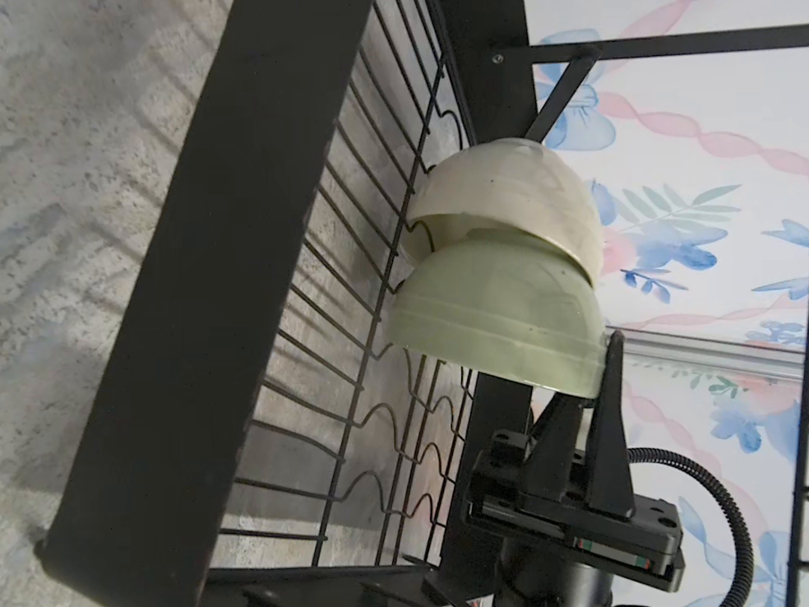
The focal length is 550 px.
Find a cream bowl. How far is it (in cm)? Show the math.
Location: (501, 196)
Edge pixels: (417, 190), (599, 218)
Size in the image = sqrt((599 - 417)^2 + (218 - 190)^2) = 184 px
Real size: about 9.2 cm
Depth = focal length * real size / size in the image = 550 * 9.2 / 184 = 27.5 cm
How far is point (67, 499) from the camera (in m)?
0.136
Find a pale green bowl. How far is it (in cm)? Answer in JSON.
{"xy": [492, 316], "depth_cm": 25.2}
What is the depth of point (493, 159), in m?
0.282
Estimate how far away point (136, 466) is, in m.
0.128
